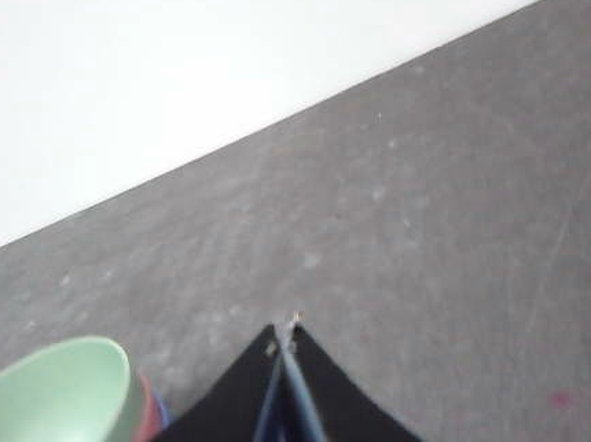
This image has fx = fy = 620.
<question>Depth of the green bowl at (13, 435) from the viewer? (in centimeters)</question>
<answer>38.5 centimeters</answer>
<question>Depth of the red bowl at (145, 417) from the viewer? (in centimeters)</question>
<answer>31.2 centimeters</answer>
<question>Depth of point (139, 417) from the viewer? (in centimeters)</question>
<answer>30.7 centimeters</answer>
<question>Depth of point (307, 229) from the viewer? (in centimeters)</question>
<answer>56.7 centimeters</answer>
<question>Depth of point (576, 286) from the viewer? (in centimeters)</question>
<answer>36.2 centimeters</answer>
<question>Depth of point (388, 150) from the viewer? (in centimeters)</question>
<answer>60.9 centimeters</answer>
